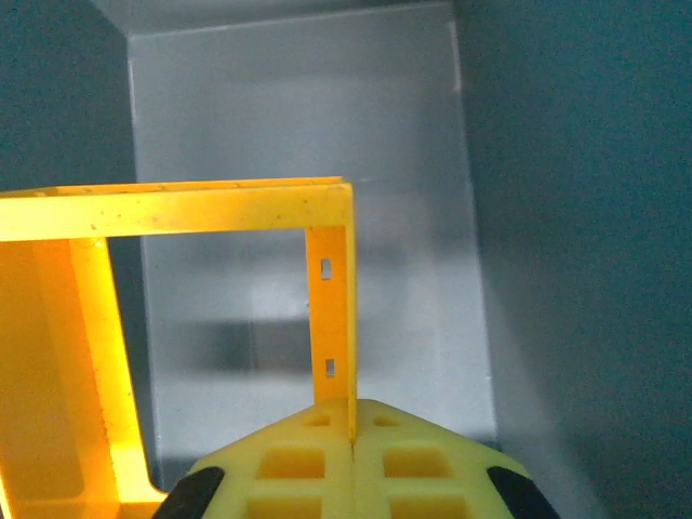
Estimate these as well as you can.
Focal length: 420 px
Which object lies further away from the lens, the spot at (178, 315) or the dark grey bin located at (563, 217)?

spot at (178, 315)

Does the spot at (177, 354) lie farther from the camera than the spot at (123, 429)? Return a boolean.

True

Range to the spot at (474, 401)? Give it in cm. Leave out the unit.

16

What distance is the spot at (355, 72) from the camera at? Give it in cm. Leave out the unit.

16

Depth reading at the spot at (334, 138)? Give it in cm. Leave out the unit.

16

Estimate the camera's range to the spot at (358, 78). Give it in cm. Leave out the unit.

16

Distance between the spot at (123, 429) and the spot at (358, 78) please
Give it in cm. Leave out the unit.

14

